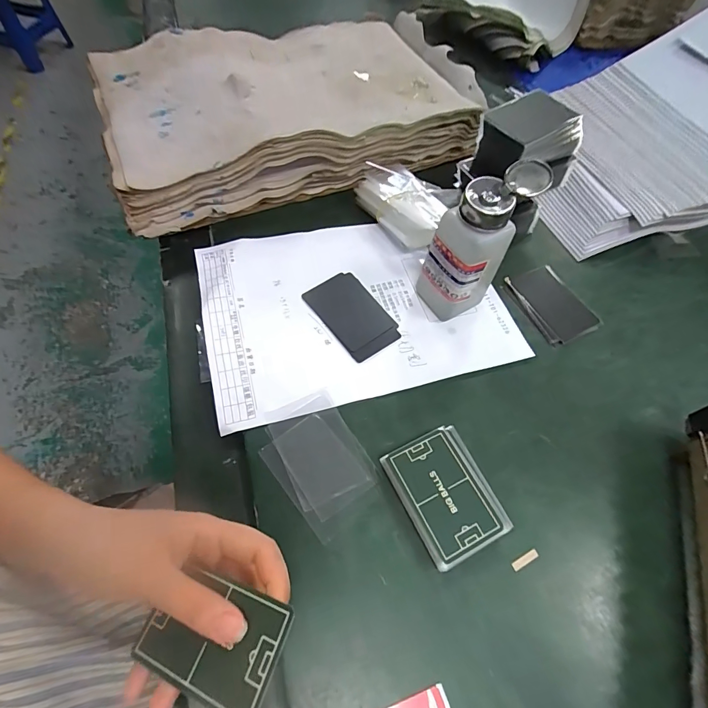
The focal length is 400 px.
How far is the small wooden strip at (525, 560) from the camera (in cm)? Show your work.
Edges: (512, 568), (537, 551)
Real span ≈ 2.2 cm
Span in pixels = √((537 − 512)² + (568 − 551)²) = 30 px
Depth = focal length × real span ÷ span in pixels = 400 × 2.2 ÷ 30 = 29.3 cm
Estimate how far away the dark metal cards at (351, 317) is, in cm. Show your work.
Edges: (324, 281), (382, 349)
Real span ≈ 8.9 cm
Span in pixels = √((382 − 324)² + (349 − 281)²) = 89 px
Depth = focal length × real span ÷ span in pixels = 400 × 8.9 ÷ 89 = 40.0 cm
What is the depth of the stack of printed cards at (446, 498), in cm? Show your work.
Edges: (417, 438), (478, 551)
Real span ≈ 9.9 cm
Span in pixels = √((478 − 417)² + (551 − 438)²) = 128 px
Depth = focal length × real span ÷ span in pixels = 400 × 9.9 ÷ 128 = 30.9 cm
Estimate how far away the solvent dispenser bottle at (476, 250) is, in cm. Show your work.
Edges: (538, 160), (440, 320)
Real span ≈ 16.9 cm
Span in pixels = √((538 − 440)² + (320 − 160)²) = 188 px
Depth = focal length × real span ÷ span in pixels = 400 × 16.9 ÷ 188 = 36.0 cm
